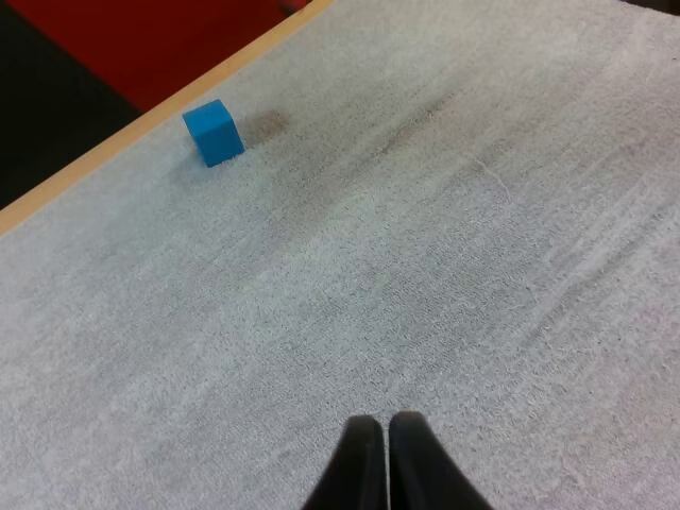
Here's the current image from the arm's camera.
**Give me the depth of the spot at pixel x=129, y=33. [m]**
0.936 meters, roughly.

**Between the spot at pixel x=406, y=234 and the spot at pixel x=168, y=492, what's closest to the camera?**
The closer one is the spot at pixel x=168, y=492.

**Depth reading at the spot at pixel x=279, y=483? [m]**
It's about 0.402 meters away.

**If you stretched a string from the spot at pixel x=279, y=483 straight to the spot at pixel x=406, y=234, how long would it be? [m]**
Best guess: 0.215 meters.

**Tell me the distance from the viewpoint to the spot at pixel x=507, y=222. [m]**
The camera is 0.507 meters from the spot at pixel x=507, y=222.

